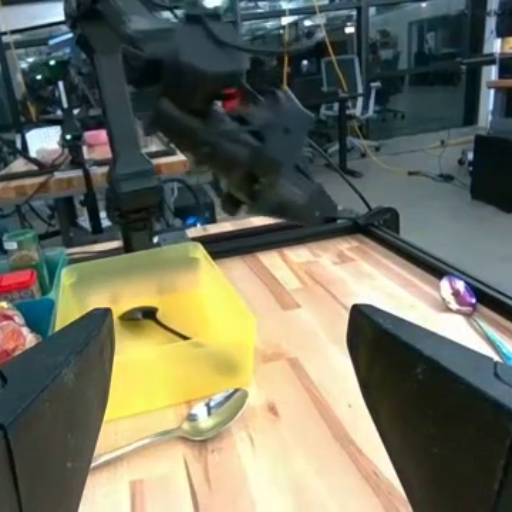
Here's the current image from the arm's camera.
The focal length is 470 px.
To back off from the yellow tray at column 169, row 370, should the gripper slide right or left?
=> Right
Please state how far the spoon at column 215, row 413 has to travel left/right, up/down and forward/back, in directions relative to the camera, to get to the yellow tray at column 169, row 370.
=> 0.039 metres left; 0.028 metres up; 0.029 metres forward
